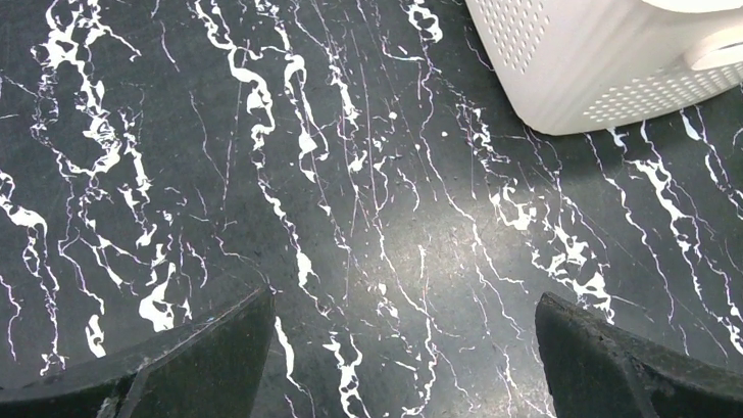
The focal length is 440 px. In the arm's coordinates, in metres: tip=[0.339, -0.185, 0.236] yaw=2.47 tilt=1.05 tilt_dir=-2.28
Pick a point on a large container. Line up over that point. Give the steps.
Large container: pixel (606, 59)
Spot straight below the gripper: (393, 313)
Gap right in the image ≈ 0.123 m
Gap up in the image ≈ 0.145 m
Image right, in the arm's axes = (cos(yaw), sin(yaw)) = (cos(2.47), sin(2.47)) = (-0.783, 0.622)
Image up, in the arm's axes = (-sin(yaw), cos(yaw)) = (-0.622, -0.783)
Move = gap right * image right + gap up * image up = 0.123 * (-0.783, 0.622) + 0.145 * (-0.622, -0.783) = (-0.186, -0.037) m
Goal = tip + move = (0.339, -0.185) + (-0.186, -0.037) = (0.153, -0.222) m
Distance to move = sqrt((-0.186)^2 + (-0.037)^2) = 0.190 m
Lined up to begin with (within 0.02 m)? 0.190 >= 0.02, so no
